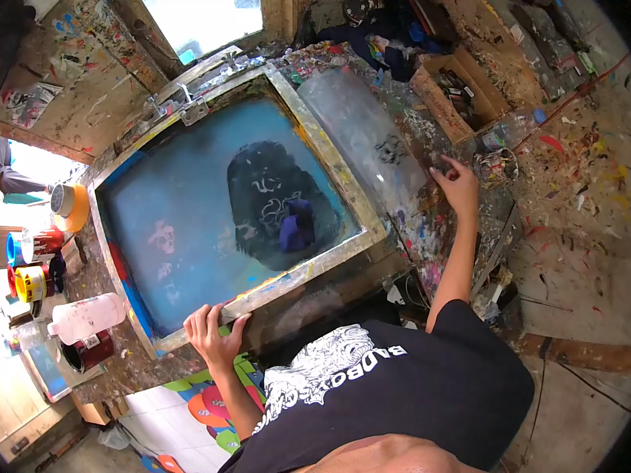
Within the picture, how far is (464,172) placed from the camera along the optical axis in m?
0.410

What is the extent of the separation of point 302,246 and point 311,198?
0.093m

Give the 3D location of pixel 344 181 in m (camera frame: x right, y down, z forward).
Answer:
(0.052, -0.098, 0.424)

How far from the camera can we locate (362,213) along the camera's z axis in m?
0.422

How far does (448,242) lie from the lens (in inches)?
19.97

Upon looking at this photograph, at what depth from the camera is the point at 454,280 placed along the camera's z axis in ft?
1.286

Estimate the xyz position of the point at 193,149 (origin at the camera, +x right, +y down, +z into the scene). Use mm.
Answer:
(-260, -189, 451)

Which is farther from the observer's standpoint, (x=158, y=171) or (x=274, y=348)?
(x=274, y=348)

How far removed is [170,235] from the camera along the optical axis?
438 millimetres

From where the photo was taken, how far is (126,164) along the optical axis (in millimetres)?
414

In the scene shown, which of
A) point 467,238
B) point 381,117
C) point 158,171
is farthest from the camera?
point 381,117

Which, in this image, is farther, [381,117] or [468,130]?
[381,117]

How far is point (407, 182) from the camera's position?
0.509 m

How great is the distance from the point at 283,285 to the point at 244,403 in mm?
259

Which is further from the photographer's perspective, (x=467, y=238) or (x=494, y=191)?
(x=494, y=191)

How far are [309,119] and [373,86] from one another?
0.220 meters

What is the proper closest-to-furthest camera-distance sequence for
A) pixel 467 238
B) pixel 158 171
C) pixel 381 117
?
pixel 467 238 → pixel 158 171 → pixel 381 117

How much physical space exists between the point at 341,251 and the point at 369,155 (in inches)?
9.05

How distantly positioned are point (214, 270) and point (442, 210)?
0.515 metres

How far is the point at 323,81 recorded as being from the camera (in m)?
0.491

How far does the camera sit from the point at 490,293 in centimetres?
60.1

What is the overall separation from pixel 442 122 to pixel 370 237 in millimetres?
355

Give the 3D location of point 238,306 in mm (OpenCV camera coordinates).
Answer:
(-136, 127, 406)
